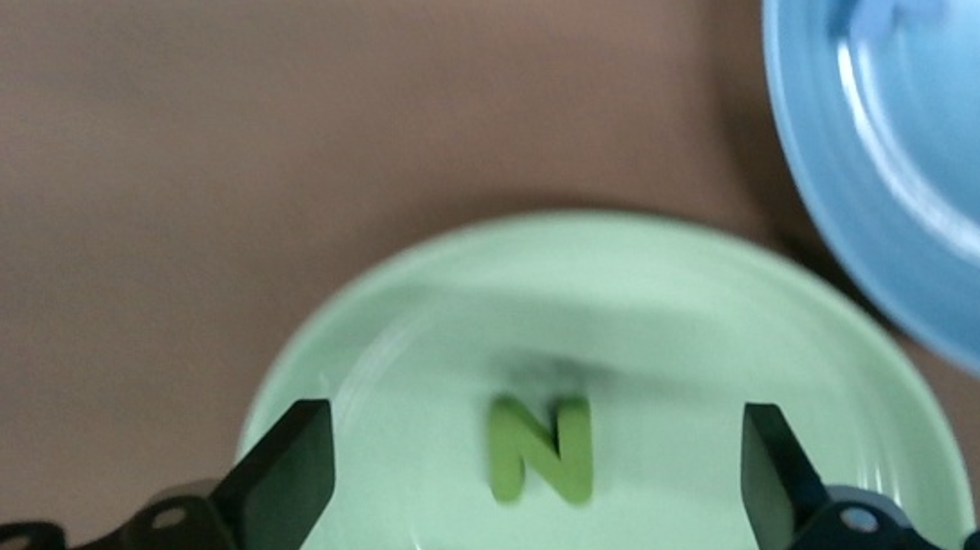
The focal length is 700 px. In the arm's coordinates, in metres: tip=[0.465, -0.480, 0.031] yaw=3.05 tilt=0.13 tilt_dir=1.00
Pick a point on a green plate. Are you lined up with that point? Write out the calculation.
Green plate: pixel (720, 315)
Going straight down, the gripper lands at: (551, 373)
Gap right in the picture ≈ 0.047 m
Gap up in the picture ≈ 0.018 m
Picture right, in the arm's axes = (cos(yaw), sin(yaw)) = (cos(3.05), sin(3.05)) = (-0.996, 0.091)
Picture up, in the arm's axes = (-sin(yaw), cos(yaw)) = (-0.091, -0.996)
Move = gap right × picture right + gap up × picture up = 0.047 × (-0.996, 0.091) + 0.018 × (-0.091, -0.996) = (-0.048, -0.014) m
New position = tip + move = (0.465, -0.480) + (-0.048, -0.014) = (0.417, -0.494) m
Length of the move = √((-0.048)² + (-0.014)²) = 0.050 m
Lined up (within 0.02 m)? 0.050 ≥ 0.02, so no
